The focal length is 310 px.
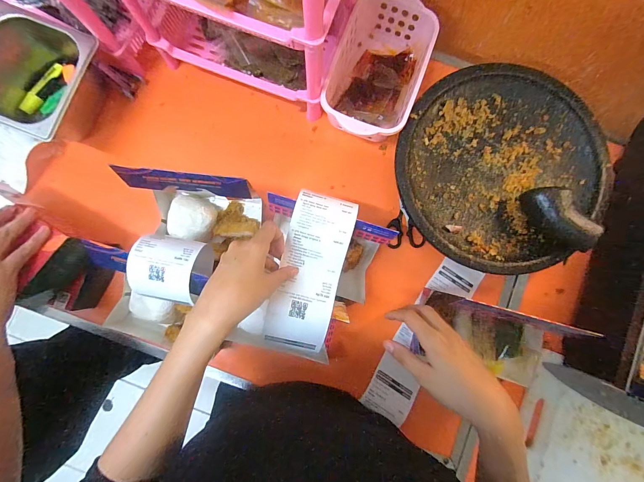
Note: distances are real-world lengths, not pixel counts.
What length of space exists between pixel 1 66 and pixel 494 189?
0.831 meters

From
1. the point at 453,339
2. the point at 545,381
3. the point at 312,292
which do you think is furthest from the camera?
the point at 545,381

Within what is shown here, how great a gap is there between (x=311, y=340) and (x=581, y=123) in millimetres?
571

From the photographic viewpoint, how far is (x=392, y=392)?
1.672 feet

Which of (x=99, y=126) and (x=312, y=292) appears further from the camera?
(x=99, y=126)

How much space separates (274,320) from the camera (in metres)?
0.384

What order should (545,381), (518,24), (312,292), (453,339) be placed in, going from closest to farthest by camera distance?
(453,339) → (312,292) → (545,381) → (518,24)

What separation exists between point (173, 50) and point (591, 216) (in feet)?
2.436

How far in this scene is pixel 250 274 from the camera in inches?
12.60

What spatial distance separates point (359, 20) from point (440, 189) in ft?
1.093

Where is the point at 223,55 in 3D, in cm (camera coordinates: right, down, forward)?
(-17.4, -33.0, 55.3)

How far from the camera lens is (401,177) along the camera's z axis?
51.5cm

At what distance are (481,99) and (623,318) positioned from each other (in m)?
0.405

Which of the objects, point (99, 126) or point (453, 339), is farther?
point (99, 126)

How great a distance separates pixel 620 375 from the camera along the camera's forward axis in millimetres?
439

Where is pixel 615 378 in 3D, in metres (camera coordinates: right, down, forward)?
(0.422, 0.198, 0.448)

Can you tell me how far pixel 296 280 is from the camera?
1.282 feet

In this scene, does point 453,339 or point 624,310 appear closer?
point 453,339

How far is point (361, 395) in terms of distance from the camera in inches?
20.05

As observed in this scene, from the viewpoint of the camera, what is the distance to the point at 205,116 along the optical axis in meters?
0.587

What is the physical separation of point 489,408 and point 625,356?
0.299 m

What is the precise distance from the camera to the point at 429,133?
0.531 metres

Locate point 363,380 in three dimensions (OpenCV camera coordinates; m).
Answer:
(0.069, 0.232, 0.519)
